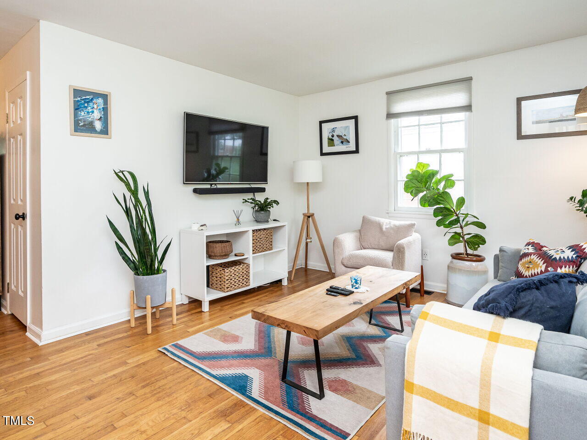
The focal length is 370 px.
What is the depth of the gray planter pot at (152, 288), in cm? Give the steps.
Opposite edges: (166, 270), (138, 306)
Actual size ≈ 37.1 cm
Apparent size = √((166 − 138)² + (306 − 270)²) = 46 px
Distance = focal length × actual size ÷ apparent size = 370 × 37.1 ÷ 46 = 298.4 cm
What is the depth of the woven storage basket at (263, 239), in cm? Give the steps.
Opposite edges: (262, 228), (262, 252)
Actual size ≈ 27.0 cm
Apparent size = 252 − 228 = 24 px
Distance = focal length × actual size ÷ apparent size = 370 × 27.0 ÷ 24 = 416.2 cm
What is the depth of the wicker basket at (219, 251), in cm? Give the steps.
Opposite edges: (206, 250), (232, 250)
Actual size ≈ 26.4 cm
Apparent size = 232 − 206 = 26 px
Distance = focal length × actual size ÷ apparent size = 370 × 26.4 ÷ 26 = 375.7 cm
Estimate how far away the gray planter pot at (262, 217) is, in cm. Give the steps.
Opposite edges: (252, 215), (270, 215)
Actual size ≈ 20.4 cm
Apparent size = 270 − 252 = 18 px
Distance = focal length × actual size ÷ apparent size = 370 × 20.4 ÷ 18 = 419.3 cm
